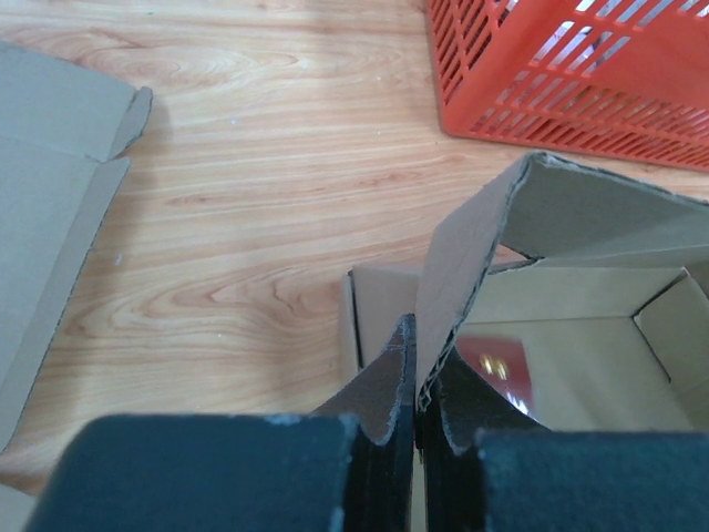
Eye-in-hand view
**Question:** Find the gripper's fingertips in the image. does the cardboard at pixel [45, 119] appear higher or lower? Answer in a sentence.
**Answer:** In the image, the cardboard at pixel [45, 119] appears higher than the gripper's fingertips.

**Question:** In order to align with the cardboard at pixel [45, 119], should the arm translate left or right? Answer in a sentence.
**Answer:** The lateral correction needed for the cardboard at pixel [45, 119] is to the left.

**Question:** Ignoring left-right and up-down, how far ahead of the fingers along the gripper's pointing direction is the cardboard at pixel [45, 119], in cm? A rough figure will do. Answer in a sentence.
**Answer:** In the gripper's forward direction, the gap from the tips to the cardboard at pixel [45, 119] measures 18cm.

